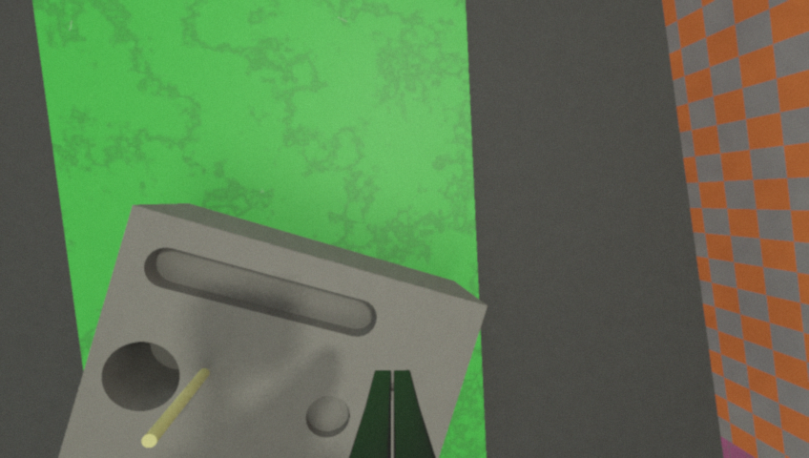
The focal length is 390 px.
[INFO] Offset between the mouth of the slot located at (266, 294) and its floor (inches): 0.5
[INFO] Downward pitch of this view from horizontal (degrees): 80
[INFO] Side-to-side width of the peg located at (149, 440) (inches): 0.2
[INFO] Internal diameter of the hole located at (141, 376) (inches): 1.5
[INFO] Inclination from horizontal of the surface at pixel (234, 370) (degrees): 0
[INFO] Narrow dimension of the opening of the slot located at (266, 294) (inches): 0.9
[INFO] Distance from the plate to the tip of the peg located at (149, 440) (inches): 2.4
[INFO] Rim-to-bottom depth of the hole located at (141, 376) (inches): 2.1
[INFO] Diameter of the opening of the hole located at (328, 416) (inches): 1.0
